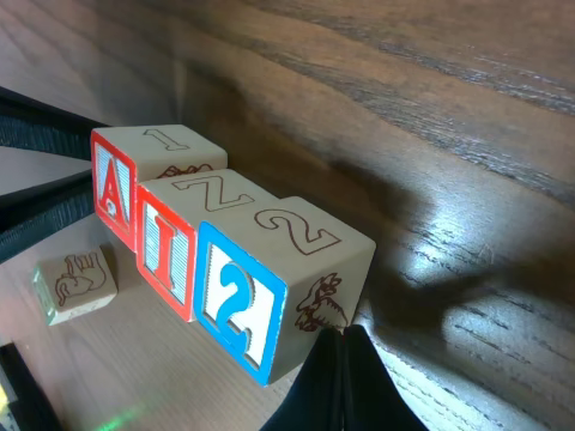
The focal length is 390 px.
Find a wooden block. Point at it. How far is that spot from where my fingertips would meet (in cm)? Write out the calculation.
Where the fingertips would meet: pixel (335, 356), depth ≈ 9.5 cm
Wooden block: pixel (185, 201), depth ≈ 9.7 cm
Ahead = object depth - fingertip depth = 9.7 - 9.5 = 0.2 cm
Right of the fingertips ≈ -3.8 cm
Down from the fingertips ≈ -3.8 cm
Distance = √(ahead² + right² + down²) = √(0.2² + (-3.8)² + (-3.8)²) = 5.4 cm
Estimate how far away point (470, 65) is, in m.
0.073
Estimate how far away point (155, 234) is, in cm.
10.2
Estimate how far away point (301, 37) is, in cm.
9.7
